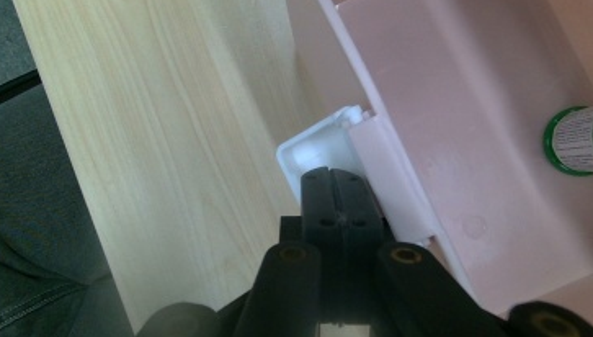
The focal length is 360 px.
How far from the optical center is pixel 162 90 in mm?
219

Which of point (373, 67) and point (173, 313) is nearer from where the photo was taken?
point (173, 313)

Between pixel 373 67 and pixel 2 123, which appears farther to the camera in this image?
pixel 2 123

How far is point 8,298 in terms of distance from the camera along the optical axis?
28.8 centimetres

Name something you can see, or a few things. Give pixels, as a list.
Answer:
- white latch (321,148)

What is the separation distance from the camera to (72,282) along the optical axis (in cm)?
32.5

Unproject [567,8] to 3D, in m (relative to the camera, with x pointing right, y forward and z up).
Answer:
(0.150, 0.196, 0.088)

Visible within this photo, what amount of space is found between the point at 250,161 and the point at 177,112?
55 millimetres

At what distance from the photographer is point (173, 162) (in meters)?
0.216

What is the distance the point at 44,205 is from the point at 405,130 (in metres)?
0.294

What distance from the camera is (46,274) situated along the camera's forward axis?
310 millimetres

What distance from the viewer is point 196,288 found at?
0.694 feet

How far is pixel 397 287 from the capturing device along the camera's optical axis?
0.063 meters

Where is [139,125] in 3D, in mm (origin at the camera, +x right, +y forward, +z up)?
(-96, 219, 27)

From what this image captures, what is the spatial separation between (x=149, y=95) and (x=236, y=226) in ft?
0.317

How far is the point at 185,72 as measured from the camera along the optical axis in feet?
0.717

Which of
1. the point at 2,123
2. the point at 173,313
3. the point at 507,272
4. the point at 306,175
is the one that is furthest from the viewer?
the point at 2,123

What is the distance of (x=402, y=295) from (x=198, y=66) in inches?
7.67
